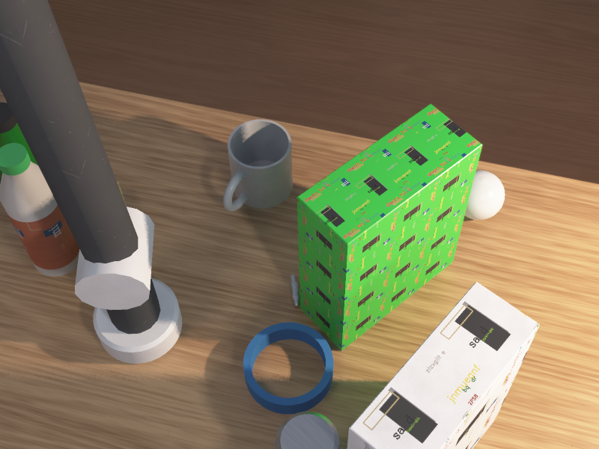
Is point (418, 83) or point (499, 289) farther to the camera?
point (418, 83)

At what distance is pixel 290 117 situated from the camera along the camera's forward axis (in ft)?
6.590

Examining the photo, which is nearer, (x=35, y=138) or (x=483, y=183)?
(x=35, y=138)

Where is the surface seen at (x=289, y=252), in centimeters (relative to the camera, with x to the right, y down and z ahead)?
(-1.1, 3.2, 97.0)

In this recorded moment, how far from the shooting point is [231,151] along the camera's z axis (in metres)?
0.978

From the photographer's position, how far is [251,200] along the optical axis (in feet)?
3.267

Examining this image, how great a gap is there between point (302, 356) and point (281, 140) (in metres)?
0.255

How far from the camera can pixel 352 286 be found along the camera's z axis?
0.798 metres

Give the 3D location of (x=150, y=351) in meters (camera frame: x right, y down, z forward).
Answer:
(-0.153, 0.130, 0.876)

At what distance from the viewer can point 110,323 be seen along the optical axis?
2.900 feet

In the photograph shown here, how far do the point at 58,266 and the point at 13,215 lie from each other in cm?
10.1

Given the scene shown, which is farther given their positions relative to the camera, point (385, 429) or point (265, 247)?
point (265, 247)

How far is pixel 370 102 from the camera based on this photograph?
6.659 ft

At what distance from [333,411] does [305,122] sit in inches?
47.79

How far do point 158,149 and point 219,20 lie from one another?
1.216m

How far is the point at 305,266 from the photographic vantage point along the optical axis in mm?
841

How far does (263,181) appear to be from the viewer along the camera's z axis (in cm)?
96.1

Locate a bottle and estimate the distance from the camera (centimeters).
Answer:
[36, 213], 85.9 centimeters
